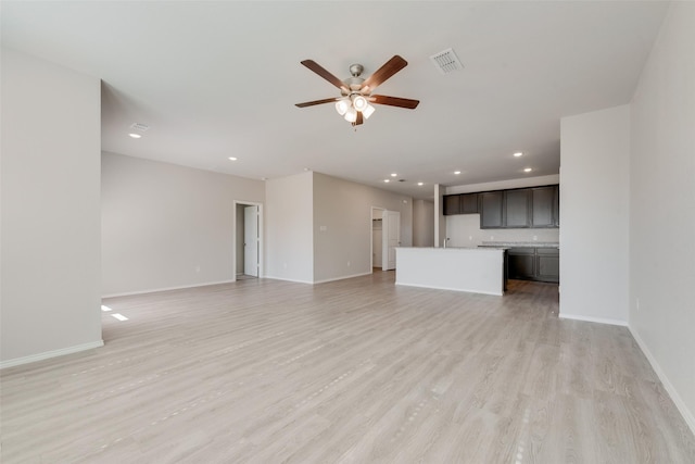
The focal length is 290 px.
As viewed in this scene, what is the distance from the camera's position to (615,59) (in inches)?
102

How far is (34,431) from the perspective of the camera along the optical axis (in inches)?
66.6

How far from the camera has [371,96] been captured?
2656 mm

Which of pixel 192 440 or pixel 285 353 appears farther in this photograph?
pixel 285 353

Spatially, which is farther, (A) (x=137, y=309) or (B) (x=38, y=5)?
(A) (x=137, y=309)

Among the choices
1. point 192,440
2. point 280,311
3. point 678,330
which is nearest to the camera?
point 192,440

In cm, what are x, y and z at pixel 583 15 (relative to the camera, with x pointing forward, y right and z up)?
(207, 168, 154)

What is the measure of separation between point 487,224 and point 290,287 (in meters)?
5.44

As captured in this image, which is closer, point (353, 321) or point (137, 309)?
point (353, 321)

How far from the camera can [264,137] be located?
15.0ft

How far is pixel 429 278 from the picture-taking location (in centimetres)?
640

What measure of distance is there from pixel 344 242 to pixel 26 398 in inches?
248

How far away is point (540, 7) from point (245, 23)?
2.08 meters

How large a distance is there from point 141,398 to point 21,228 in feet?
6.14

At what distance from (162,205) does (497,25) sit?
6.45 m

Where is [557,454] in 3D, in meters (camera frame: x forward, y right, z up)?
(1.50, 1.08, -1.15)

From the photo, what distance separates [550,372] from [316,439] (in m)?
2.00

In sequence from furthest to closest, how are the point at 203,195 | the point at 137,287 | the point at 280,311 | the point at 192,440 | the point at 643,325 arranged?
1. the point at 203,195
2. the point at 137,287
3. the point at 280,311
4. the point at 643,325
5. the point at 192,440

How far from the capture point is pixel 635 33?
2.24 meters

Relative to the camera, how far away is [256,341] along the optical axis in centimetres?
310

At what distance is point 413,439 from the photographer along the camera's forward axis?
1.61m

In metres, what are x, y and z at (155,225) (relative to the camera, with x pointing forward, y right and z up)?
(6.00, -3.96, 0.13)

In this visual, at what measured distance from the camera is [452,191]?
8.88m
